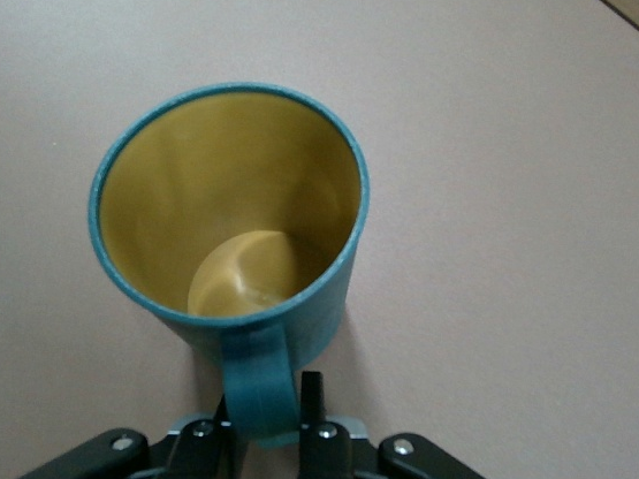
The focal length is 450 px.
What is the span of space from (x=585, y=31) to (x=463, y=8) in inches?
3.03

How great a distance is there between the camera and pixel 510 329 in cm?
20.5

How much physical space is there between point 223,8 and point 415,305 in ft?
0.84

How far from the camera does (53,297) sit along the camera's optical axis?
0.23m

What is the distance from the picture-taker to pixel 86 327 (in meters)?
0.22

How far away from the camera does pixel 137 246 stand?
0.15 meters

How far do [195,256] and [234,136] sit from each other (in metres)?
0.07

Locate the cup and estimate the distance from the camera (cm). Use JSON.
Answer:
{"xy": [231, 219], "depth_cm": 20.8}

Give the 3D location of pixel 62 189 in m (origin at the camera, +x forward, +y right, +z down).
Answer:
(0.260, -0.153, -0.030)

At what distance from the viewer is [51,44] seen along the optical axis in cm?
32.2

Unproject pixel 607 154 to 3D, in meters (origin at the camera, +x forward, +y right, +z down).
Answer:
(0.244, 0.154, -0.045)

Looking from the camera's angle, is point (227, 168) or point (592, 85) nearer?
point (227, 168)

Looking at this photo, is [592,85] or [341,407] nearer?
[341,407]

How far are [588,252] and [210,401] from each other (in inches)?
7.62

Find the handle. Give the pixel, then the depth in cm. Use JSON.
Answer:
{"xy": [259, 378], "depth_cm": 11.5}

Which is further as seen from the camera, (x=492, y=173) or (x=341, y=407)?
(x=492, y=173)

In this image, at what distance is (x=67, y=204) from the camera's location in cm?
25.5

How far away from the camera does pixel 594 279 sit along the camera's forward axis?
0.700ft

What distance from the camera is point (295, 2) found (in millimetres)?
322
